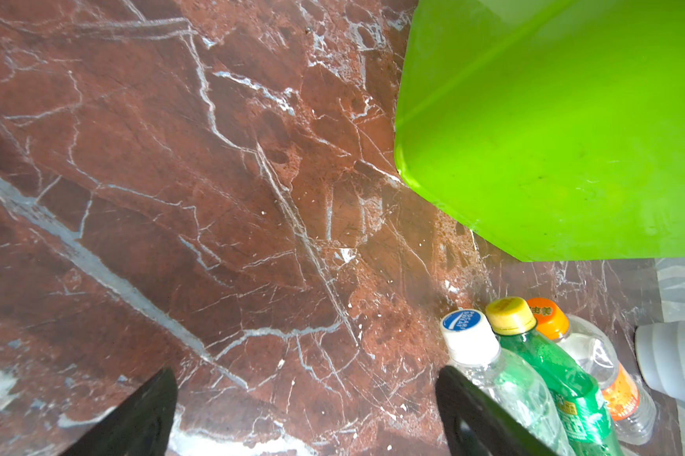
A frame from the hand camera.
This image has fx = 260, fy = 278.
<question>As seen in the frame, on which horizontal side of the white-capped bottle seen at (492, 367) are the fingertips?</question>
<answer>left</answer>
<question>In camera terms, the target is the white-capped bottle seen at (492, 367): what left/right, up/down and forward/back move should the green bottle seen at (573, 386) make to get there? Use mm. Count left and up and forward as positive.</question>
<answer>(72, 23, -20)</answer>
